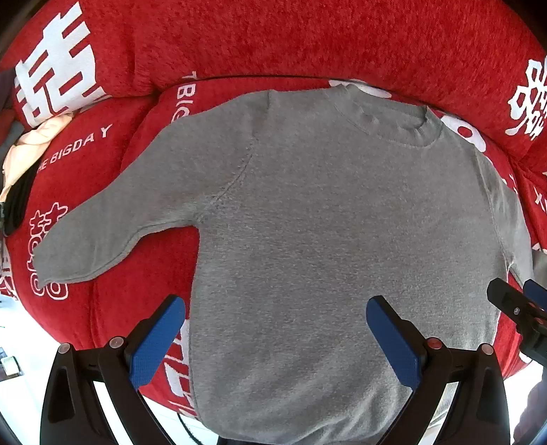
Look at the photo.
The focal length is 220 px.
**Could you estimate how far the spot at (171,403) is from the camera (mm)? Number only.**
187

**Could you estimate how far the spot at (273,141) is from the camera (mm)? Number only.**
221

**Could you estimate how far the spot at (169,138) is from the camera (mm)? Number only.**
224

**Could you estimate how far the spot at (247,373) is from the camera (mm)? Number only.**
175

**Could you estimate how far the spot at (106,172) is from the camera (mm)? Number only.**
271

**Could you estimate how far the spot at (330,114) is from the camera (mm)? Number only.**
235

